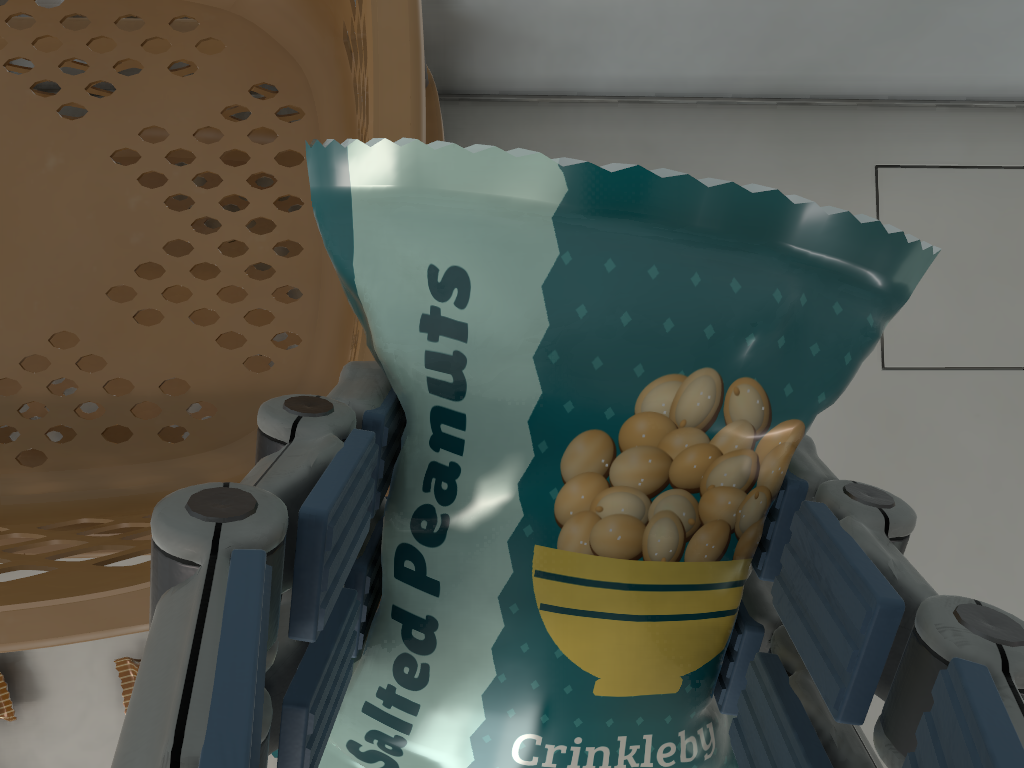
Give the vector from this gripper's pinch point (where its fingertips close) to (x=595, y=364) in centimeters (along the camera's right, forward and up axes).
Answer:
(0.4, -2.6, 3.3)

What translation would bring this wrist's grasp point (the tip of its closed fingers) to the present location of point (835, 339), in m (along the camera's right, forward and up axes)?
(0.043, -0.017, 0.037)

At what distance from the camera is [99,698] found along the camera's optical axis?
547 millimetres

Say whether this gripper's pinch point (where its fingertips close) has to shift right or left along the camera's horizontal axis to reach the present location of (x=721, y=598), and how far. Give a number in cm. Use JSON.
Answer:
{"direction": "right", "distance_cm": 2.6}

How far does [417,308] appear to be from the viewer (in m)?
0.128

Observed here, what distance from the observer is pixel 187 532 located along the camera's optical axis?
0.283ft

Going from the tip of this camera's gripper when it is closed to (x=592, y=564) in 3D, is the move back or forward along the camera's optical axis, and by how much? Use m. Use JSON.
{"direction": "back", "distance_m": 0.020}

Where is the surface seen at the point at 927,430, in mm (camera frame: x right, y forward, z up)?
(300, 581, -34)

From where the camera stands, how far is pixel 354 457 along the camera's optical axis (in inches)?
4.43

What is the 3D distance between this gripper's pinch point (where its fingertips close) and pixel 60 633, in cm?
15.9

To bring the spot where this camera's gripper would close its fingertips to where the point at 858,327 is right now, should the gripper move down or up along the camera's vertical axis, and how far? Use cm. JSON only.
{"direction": "up", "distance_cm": 3.9}

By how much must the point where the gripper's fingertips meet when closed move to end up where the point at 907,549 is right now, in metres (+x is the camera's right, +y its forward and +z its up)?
(0.273, 0.429, -0.088)

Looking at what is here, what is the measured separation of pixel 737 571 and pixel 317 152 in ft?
0.323

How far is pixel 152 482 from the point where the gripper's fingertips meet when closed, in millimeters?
235

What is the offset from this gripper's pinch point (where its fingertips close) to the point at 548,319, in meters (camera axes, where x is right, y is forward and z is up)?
(-0.003, -0.026, 0.039)

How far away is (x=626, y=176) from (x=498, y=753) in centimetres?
10.0

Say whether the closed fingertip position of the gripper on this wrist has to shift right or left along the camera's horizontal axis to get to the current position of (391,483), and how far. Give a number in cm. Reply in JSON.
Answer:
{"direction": "left", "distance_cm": 2.9}

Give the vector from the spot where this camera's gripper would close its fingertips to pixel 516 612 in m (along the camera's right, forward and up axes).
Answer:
(-0.008, -0.017, -0.007)

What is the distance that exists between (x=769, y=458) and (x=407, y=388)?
58 millimetres

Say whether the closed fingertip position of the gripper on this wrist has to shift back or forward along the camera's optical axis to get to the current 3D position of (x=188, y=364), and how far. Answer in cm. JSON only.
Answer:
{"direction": "forward", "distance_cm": 18.4}
